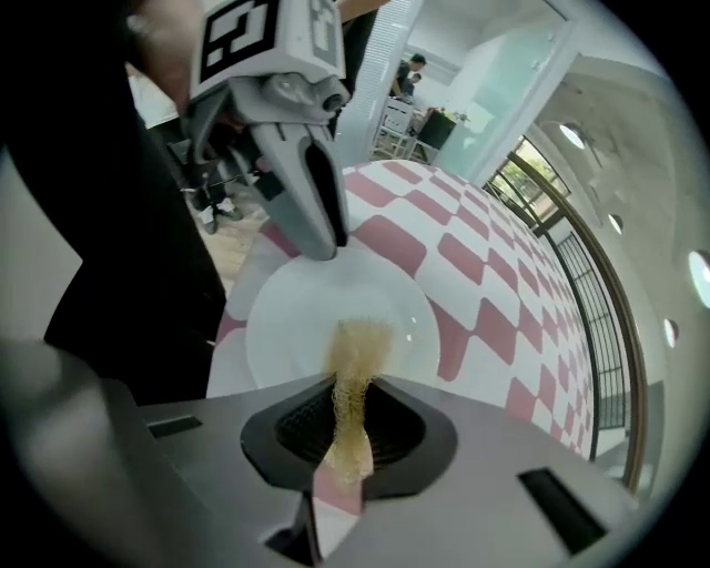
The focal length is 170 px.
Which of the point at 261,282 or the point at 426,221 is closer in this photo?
the point at 261,282

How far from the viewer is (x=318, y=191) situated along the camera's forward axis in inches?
5.63

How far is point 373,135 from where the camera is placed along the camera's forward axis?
3.490ft

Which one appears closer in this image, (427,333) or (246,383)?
(246,383)

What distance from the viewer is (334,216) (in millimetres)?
144

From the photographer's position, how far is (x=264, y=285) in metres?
0.121

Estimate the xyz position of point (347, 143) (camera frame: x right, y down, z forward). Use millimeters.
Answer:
(-63, -1201, 1142)

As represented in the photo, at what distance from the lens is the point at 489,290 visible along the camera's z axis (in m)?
0.202

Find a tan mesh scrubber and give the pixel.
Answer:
[355, 373]

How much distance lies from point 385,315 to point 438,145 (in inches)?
107.58

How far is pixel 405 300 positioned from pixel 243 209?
4.758 feet

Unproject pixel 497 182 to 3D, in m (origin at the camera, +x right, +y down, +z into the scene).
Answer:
(4.120, -3.031, 3.472)

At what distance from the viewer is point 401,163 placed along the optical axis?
0.333 meters

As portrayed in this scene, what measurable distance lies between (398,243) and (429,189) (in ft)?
0.691

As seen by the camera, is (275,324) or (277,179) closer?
(277,179)

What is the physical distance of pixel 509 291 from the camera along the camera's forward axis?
217 mm

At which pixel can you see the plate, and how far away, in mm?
(300, 327), 121 mm

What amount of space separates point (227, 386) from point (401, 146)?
2.894 m

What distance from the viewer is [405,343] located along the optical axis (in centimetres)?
13.1
